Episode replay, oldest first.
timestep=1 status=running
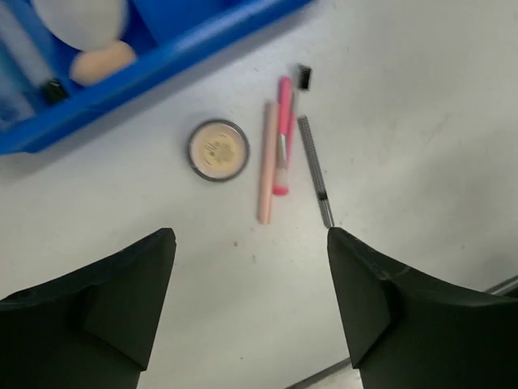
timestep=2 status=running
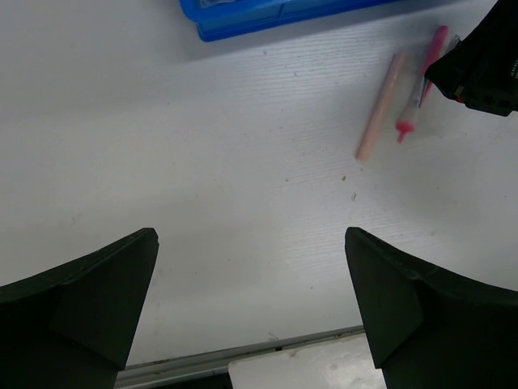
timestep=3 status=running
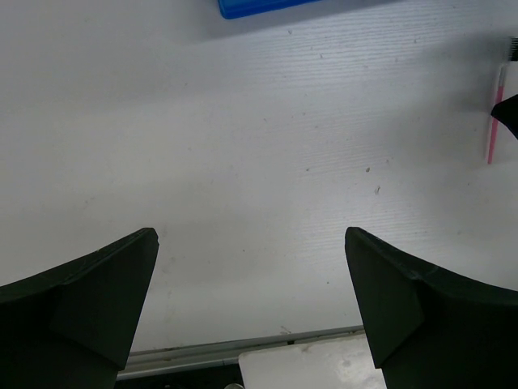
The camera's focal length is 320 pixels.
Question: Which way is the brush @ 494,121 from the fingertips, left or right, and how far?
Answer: right by 27.1 cm

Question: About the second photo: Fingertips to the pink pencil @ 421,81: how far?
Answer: 33.2 cm

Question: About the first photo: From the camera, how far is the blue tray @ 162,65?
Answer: 23.4 cm

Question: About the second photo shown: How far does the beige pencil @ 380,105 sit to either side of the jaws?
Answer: right by 14.8 cm

